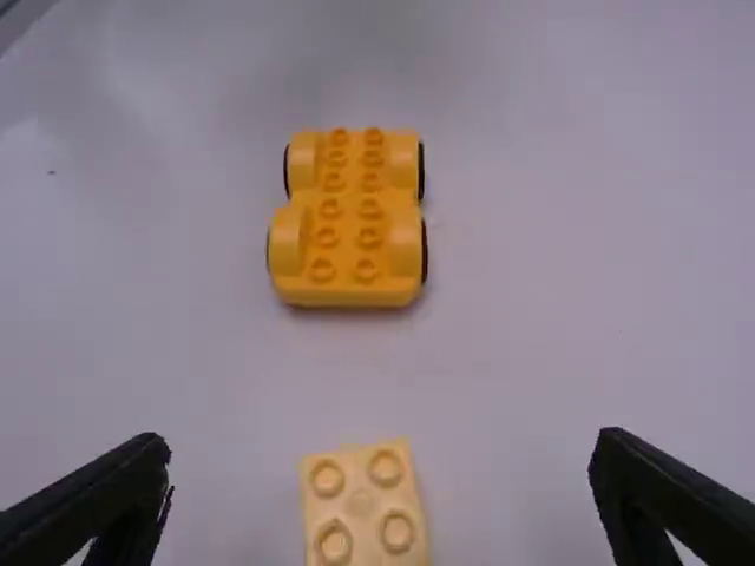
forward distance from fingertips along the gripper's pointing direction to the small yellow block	1.6 centimeters
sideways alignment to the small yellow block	left 0.4 centimeters
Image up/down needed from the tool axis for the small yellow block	down
